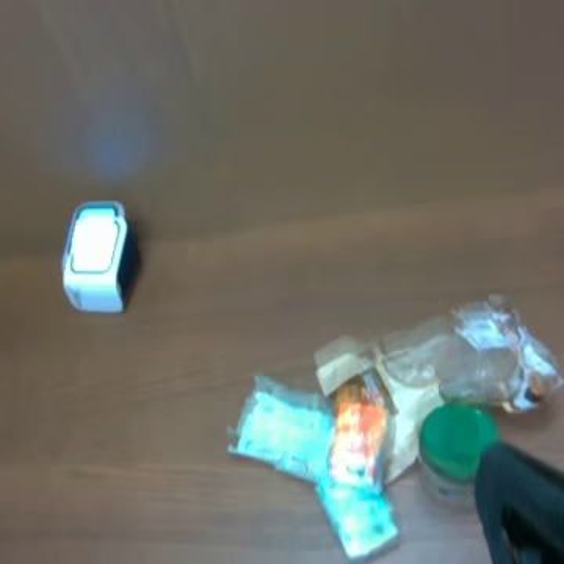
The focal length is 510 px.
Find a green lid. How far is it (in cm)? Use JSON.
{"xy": [459, 433], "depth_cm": 43.8}
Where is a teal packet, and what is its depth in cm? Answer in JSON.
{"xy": [357, 508], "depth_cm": 47.1}
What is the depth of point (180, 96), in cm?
64.1
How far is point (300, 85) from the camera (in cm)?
61.3
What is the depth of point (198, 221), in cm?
81.2
